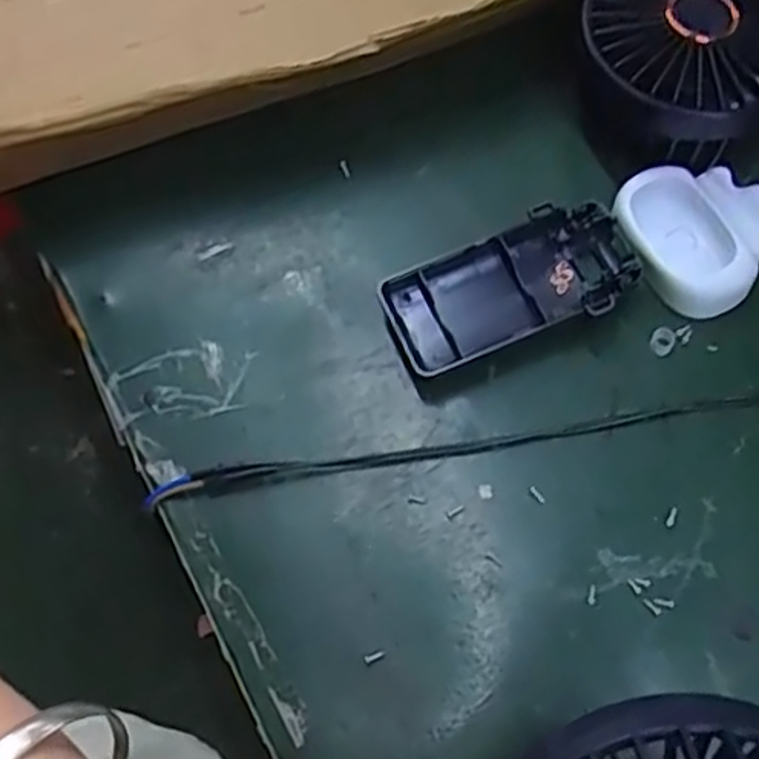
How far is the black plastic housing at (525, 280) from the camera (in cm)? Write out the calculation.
Edges: (389, 329), (624, 240)
Physical size ≈ 9.6 cm
Apparent size = √((624 − 389)² + (329 − 240)²) = 251 px
Focal length ≈ 890 px
Depth = focal length × physical size / apparent size = 890 × 9.6 / 251 = 34.0 cm
